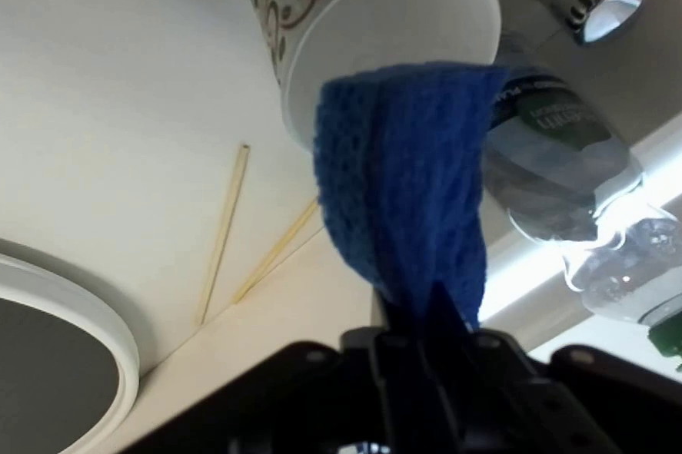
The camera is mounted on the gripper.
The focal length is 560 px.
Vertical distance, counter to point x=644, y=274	18.5 centimeters
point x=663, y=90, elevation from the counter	8.4 centimeters
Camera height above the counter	26.7 centimeters
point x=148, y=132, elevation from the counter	0.0 centimeters
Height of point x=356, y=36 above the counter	11.4 centimeters
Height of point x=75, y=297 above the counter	2.2 centimeters
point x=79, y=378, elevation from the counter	2.5 centimeters
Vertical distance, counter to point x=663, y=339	21.3 centimeters
